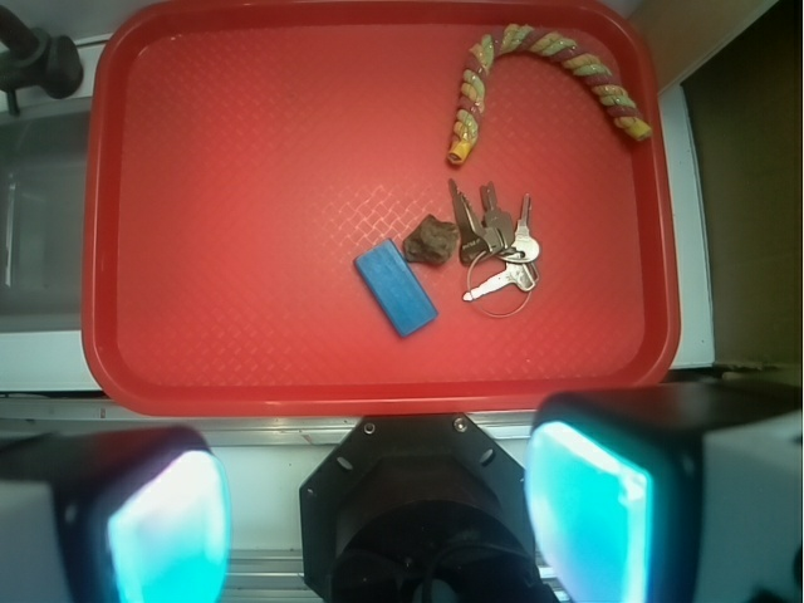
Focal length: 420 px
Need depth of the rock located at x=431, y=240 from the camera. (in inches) 10.1 inches from the camera.
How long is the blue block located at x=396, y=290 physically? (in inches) I'd guess 2.4 inches.
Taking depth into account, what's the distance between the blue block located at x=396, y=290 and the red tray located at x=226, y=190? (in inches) Somewhere around 5.5 inches.
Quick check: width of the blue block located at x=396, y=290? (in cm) 3.0 centimetres
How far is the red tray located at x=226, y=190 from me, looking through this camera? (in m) Approximately 0.290 metres.
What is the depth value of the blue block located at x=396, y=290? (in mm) The camera is 274 millimetres from the blue block located at x=396, y=290.
